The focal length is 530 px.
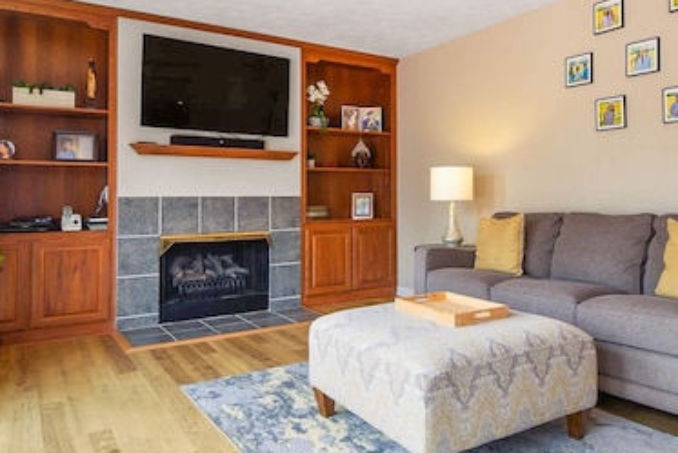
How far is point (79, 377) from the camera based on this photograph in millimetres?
3166

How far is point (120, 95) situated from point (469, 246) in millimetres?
2919

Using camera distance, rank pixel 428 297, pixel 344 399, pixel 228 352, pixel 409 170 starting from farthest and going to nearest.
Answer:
1. pixel 409 170
2. pixel 228 352
3. pixel 428 297
4. pixel 344 399

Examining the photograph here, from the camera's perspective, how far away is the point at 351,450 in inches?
85.5

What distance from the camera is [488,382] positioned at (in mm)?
1875

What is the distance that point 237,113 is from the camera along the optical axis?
461 cm

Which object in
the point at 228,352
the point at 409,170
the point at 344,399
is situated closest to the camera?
the point at 344,399

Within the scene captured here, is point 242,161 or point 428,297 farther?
point 242,161

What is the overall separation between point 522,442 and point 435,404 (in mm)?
682

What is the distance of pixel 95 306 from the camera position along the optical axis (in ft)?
13.5

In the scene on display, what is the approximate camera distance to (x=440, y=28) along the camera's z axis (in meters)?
4.45

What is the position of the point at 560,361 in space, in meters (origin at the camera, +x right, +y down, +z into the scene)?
(0.88, 0.53, 2.06)

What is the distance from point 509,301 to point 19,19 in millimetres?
4055

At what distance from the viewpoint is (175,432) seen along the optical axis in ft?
7.91

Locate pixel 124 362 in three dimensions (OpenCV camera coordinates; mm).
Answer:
(-1307, 837, 3423)

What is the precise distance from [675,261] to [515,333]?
3.99 ft

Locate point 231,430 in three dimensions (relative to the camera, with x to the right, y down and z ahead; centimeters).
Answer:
(-46, 89, 239)

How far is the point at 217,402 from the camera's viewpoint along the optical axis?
2.72m

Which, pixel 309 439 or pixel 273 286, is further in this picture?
pixel 273 286

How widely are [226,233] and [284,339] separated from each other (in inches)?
46.0

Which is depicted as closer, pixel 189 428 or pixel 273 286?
pixel 189 428

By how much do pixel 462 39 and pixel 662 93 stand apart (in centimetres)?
195

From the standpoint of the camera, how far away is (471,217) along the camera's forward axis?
467 cm
